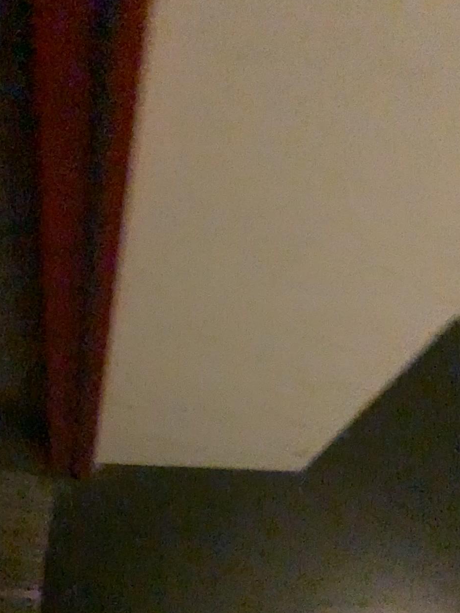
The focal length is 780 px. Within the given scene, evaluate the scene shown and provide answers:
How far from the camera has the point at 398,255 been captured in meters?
0.62

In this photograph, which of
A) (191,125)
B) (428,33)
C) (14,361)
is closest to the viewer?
(428,33)

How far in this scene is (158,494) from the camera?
1.11 metres

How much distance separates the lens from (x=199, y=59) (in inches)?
17.1

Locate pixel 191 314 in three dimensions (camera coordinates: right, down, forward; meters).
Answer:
(-0.03, 0.01, 0.70)

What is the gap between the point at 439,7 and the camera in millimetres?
411

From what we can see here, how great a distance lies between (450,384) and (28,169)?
0.89m

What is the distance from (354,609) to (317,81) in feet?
2.78

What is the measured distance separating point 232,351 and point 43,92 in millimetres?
356

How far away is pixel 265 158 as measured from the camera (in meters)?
0.52

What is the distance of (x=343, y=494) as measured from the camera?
3.80ft

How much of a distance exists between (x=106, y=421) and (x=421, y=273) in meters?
0.48

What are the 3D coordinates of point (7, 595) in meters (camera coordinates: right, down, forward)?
(-0.30, 0.38, 1.01)

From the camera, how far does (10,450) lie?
1094 millimetres

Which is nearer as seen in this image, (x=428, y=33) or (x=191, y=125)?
(x=428, y=33)

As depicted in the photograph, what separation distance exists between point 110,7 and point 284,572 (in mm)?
860

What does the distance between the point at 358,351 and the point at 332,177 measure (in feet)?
0.92

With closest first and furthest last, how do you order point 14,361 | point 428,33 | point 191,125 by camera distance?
point 428,33 < point 191,125 < point 14,361

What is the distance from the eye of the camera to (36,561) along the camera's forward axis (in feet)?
3.40

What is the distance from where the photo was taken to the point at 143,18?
16.2 inches

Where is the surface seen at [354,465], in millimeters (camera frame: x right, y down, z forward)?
(188, 241, 1181)
